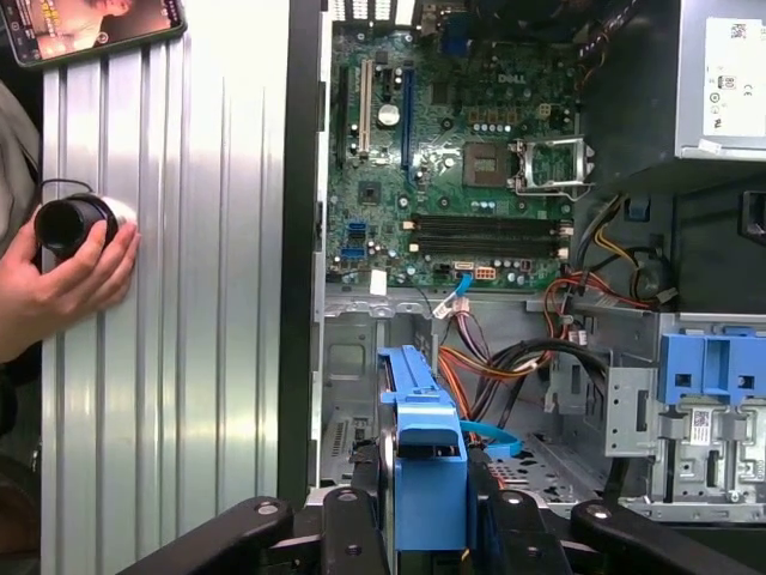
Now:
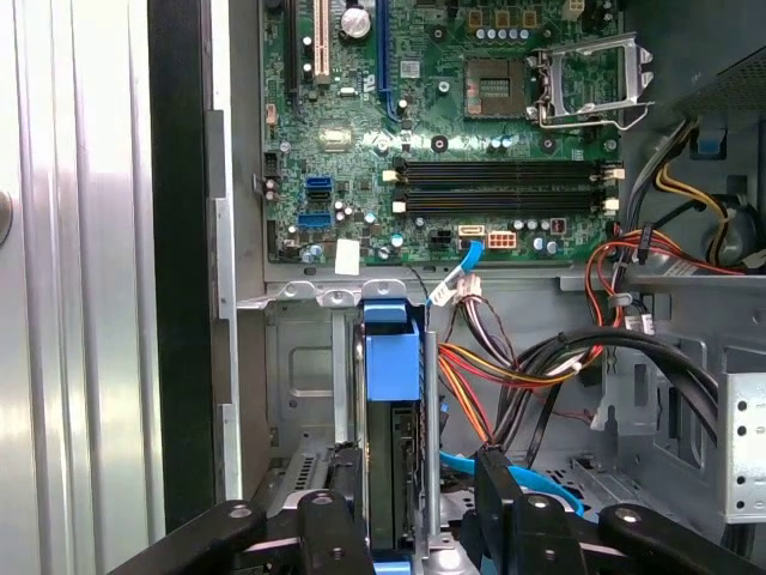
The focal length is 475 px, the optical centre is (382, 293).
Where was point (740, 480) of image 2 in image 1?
[614, 431]
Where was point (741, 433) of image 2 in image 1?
[615, 403]
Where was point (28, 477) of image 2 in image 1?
[130, 430]
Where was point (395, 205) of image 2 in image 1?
[411, 246]
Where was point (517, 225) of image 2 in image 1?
[497, 263]
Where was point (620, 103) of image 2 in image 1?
[572, 182]
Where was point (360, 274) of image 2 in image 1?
[387, 294]
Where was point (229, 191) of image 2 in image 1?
[324, 248]
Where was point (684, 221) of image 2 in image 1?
[618, 264]
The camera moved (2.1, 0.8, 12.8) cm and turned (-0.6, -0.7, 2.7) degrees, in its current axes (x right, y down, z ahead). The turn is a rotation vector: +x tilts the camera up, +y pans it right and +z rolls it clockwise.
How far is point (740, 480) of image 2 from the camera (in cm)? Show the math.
Match in image 1: (614, 431)
Lens distortion: small
With the camera's turn undone = (614, 431) rotated by (0.6, 0.7, -2.7) degrees = (627, 415)
Disparity in x = 627 - 740 = -113 px
Pixels from centre = 627 - 382 = 245 px
Depth = (focal length * move right - pixels from centre * move ahead) / disparity = (475 * 2.1 - 245 * 12.8) / (-113) = (997.5 - 3136) / (-113) = -2138.5 / (-113) = 18.9 cm
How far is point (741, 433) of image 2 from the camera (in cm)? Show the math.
Match in image 1: (615, 403)
Lens distortion: small
With the camera's turn undone = (615, 403) rotated by (0.6, 0.7, -2.7) degrees = (627, 387)
Disparity in x = 627 - 741 = -114 px
Pixels from centre = 627 - 382 = 245 px
Depth = (focal length * move right - pixels from centre * move ahead) / disparity = (475 * 2.1 - 245 * 12.8) / (-114) = (997.5 - 3136) / (-114) = -2138.5 / (-114) = 18.8 cm
